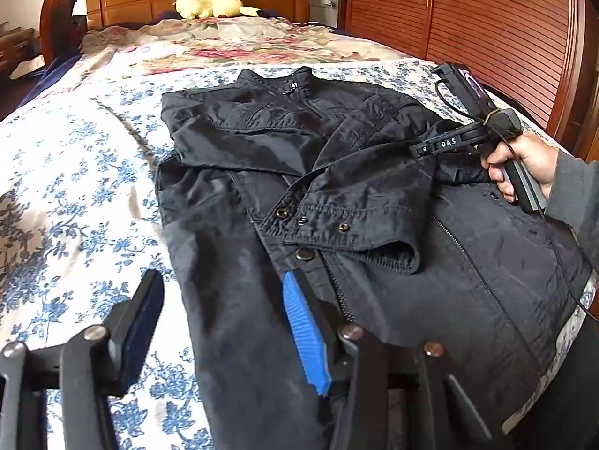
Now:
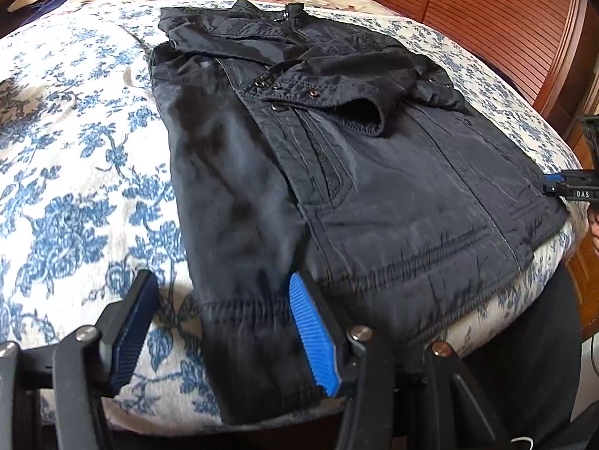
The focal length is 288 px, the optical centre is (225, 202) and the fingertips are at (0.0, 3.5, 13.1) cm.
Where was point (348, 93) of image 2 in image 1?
[382, 228]
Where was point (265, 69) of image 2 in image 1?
[285, 185]
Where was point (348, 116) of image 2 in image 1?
[379, 252]
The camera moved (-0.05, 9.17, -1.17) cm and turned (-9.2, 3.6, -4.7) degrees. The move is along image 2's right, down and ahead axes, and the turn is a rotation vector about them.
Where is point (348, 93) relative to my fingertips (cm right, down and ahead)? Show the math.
Match in image 1: (382, 228)
Lens distortion: too large to triangulate
Estimated depth ≈ 21.8 cm
Right of the camera ≈ 10.6 cm
Down from the camera ≈ -9.4 cm
Offset = (right, down, depth) - fingertips = (10.6, -9.4, 21.8) - (0.0, 3.5, 13.1) = (10.6, -12.9, 8.7) cm
Is that point where the fingertips would close? no
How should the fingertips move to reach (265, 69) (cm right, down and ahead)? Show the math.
Match in image 1: (285, 185)
Lens distortion: too large to triangulate
Estimated depth ≈ 31.0 cm
Right of the camera ≈ 4.7 cm
Down from the camera ≈ -15.6 cm
Offset = (right, down, depth) - fingertips = (4.7, -15.6, 31.0) - (0.0, 3.5, 13.1) = (4.7, -19.1, 17.9) cm
Is that point where the fingertips would close? no
